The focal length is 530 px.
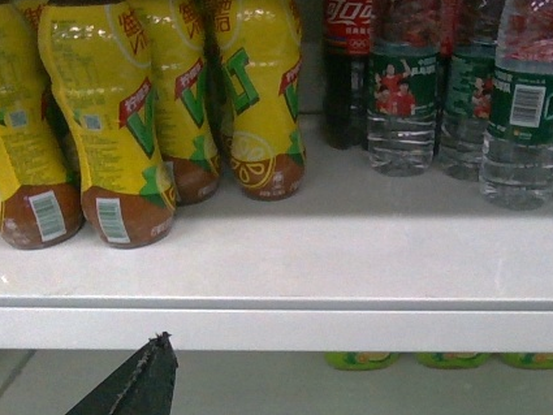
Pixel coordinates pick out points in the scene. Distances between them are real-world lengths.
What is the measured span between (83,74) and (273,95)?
0.142m

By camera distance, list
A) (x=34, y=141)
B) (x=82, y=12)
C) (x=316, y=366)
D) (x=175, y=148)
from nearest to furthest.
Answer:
(x=82, y=12), (x=34, y=141), (x=175, y=148), (x=316, y=366)

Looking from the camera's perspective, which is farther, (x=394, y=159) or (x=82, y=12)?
(x=394, y=159)

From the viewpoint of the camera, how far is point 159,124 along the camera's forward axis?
0.438 m

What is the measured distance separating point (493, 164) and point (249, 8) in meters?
0.232

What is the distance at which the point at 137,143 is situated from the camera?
0.381 m

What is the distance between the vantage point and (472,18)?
431mm

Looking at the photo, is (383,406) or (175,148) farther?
(383,406)

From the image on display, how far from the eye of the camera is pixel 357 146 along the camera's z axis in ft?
1.909

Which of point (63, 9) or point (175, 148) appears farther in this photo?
point (175, 148)

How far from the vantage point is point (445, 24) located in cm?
45.4

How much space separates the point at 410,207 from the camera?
450 millimetres

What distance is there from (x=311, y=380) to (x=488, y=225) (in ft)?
1.015

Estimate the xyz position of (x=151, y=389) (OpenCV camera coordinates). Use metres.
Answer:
(-0.021, 0.031, 0.089)

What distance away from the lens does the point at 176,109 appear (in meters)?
0.434

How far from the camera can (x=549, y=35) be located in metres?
0.368

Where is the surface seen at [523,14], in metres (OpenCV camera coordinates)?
(0.181, -0.142, 0.372)

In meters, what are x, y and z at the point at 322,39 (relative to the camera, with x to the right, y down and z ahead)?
(0.051, -0.184, 0.585)

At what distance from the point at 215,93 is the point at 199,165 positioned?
2.58 inches

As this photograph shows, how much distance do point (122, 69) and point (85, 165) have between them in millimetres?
77

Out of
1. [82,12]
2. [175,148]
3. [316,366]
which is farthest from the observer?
[316,366]

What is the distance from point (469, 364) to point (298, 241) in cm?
33.8

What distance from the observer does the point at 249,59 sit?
41.0 centimetres
